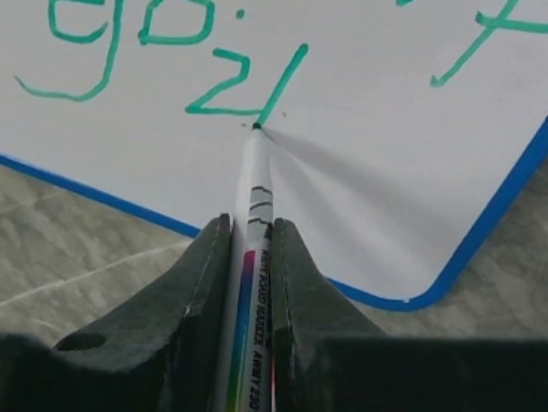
(1) Not the pixel distance, the real one: how far is the point at (409, 42) from the point at (250, 64)?
Solution: approx. 4.8 cm
(2) Not the pixel distance, the real one: how far is the point at (229, 90) from the point at (226, 151)?
Solution: approx. 2.5 cm
(3) Not the pixel distance, the real one: how far is the point at (75, 320) from the point at (154, 290)?
Solution: approx. 19.6 cm
(4) Would the point at (75, 320) be farther from the viewpoint than the point at (154, 290)? Write 1 for yes and 0 for no.
Solution: 1
(5) depth from camera for the point at (250, 64)
Solution: approx. 17.8 cm
(6) How far is the point at (229, 90) from me, looking through this camera?
Solution: approx. 18.5 cm
(7) i need the depth for the point at (226, 151)
Solution: approx. 20.2 cm
(8) Need depth of the point at (409, 42) from the camera.
Solution: approx. 16.0 cm
